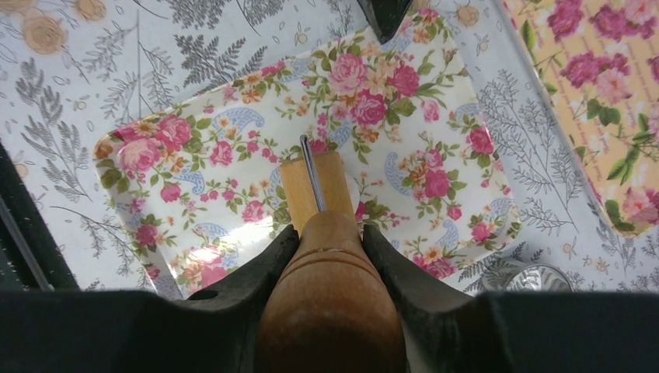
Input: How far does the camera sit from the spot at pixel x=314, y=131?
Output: Roughly 0.276 metres
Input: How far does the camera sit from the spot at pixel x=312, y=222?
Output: Roughly 0.147 metres
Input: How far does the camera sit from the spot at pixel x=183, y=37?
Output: Roughly 0.262 metres
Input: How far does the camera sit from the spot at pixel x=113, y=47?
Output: Roughly 0.256 metres
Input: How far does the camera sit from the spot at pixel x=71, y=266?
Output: Roughly 0.260 metres
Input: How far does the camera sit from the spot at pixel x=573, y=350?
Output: Roughly 0.031 metres
